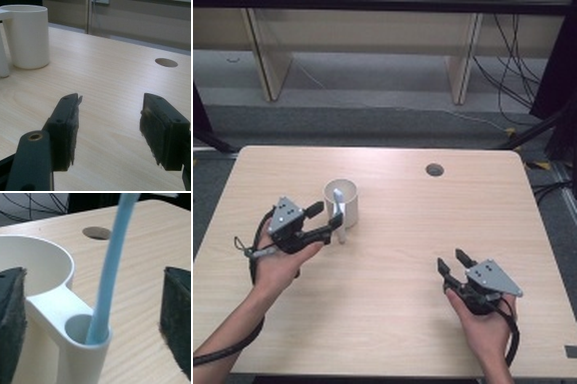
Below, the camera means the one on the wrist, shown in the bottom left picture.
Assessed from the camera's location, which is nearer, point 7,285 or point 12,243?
point 7,285

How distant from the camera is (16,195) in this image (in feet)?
6.312

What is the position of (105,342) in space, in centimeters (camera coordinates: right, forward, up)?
(0.4, 12.3, -2.2)

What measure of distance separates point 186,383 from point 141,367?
0.114ft

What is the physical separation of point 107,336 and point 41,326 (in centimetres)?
3.2

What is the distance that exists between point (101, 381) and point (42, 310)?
0.371ft

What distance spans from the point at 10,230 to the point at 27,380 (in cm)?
28.9

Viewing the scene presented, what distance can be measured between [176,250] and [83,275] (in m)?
0.164

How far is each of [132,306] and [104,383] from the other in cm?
10.2

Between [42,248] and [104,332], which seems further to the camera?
[42,248]

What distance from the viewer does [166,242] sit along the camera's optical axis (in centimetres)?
44.8

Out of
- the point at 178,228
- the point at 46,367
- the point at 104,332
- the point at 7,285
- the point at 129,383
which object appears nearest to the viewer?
the point at 7,285

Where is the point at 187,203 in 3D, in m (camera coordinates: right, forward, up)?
(0.364, 1.169, 0.340)

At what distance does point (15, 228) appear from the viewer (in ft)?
1.369

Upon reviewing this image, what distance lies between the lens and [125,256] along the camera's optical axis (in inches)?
15.48

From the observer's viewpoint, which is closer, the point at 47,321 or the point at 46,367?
the point at 47,321

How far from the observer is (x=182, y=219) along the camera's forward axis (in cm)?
53.7

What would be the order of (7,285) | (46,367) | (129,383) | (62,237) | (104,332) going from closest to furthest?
(7,285), (104,332), (46,367), (129,383), (62,237)

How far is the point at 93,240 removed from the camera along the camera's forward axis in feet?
1.376

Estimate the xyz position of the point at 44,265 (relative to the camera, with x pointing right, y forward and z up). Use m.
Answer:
(-0.034, 0.195, 0.016)

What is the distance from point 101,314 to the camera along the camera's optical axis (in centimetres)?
11.6

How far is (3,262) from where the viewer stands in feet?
0.652

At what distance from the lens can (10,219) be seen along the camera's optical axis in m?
1.728
